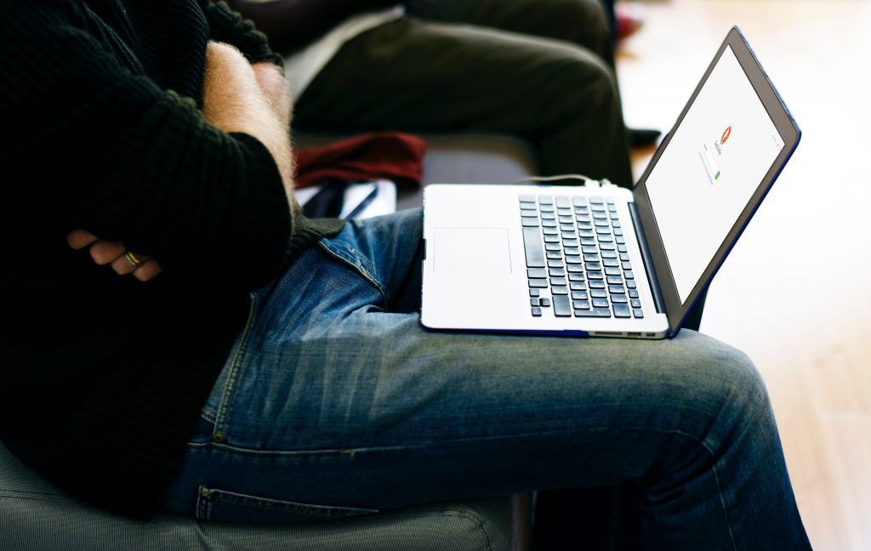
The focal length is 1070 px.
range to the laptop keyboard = 95 cm.
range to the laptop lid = 92 cm.
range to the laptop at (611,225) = 99 cm.
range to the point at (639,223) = 101 cm.
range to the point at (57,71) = 76 cm.
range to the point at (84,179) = 78 cm.
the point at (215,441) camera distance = 83 cm.
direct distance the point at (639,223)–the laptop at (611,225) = 3 cm.
